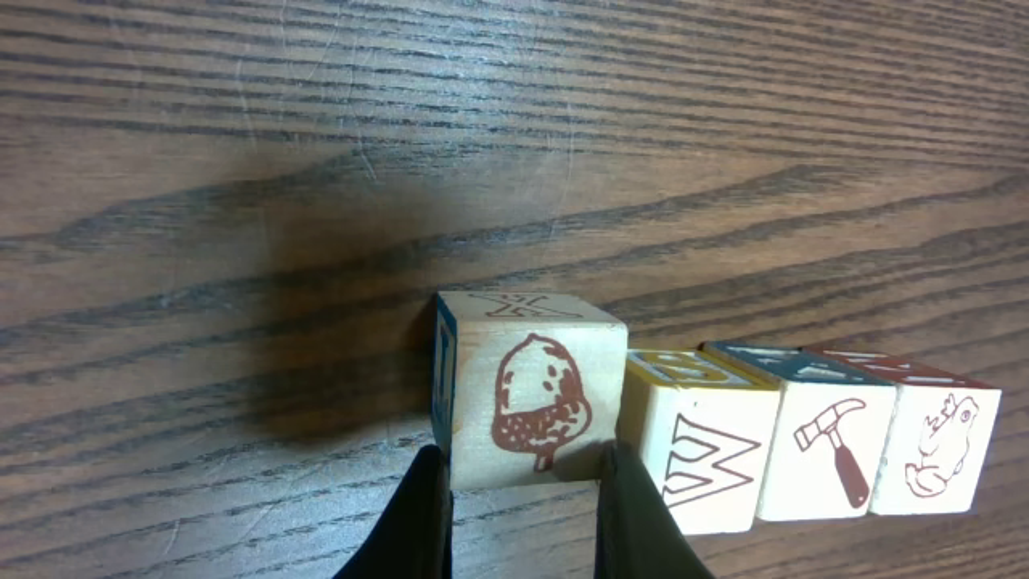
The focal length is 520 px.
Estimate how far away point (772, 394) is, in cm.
10.0
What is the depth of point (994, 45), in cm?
13.7
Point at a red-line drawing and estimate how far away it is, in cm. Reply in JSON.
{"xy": [541, 412], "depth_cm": 8.8}
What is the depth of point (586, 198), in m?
0.115
